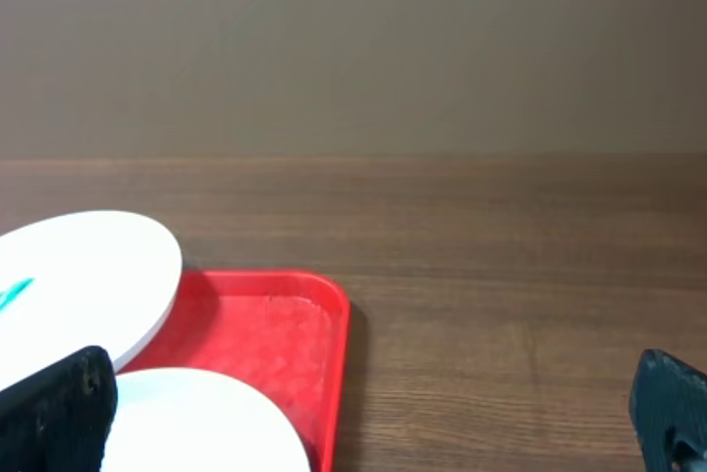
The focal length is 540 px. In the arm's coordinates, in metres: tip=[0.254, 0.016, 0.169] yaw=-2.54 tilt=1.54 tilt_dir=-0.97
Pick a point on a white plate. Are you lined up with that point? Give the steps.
White plate: at (30, 313)
Where the gripper would land if it went straight down: below the picture
Offset right in the picture ≈ -0.250 m
Offset up in the picture ≈ 0.223 m
Picture right, in the arm's axes = (cos(yaw), sin(yaw)) = (cos(-2.54), sin(-2.54)) = (-0.824, -0.566)
Picture up, in the arm's axes = (-sin(yaw), cos(yaw)) = (0.566, -0.824)
Move = offset right * picture right + offset up * picture up = -0.250 * (-0.824, -0.566) + 0.223 * (0.566, -0.824) = (0.332, -0.042) m
Goal = tip + move = (0.254, 0.016) + (0.332, -0.042) = (0.586, -0.026) m
Length of the move = sqrt(0.332^2 + (-0.042)^2) = 0.335 m
Lined up (within 0.02 m)? 0.335 >= 0.02, so no
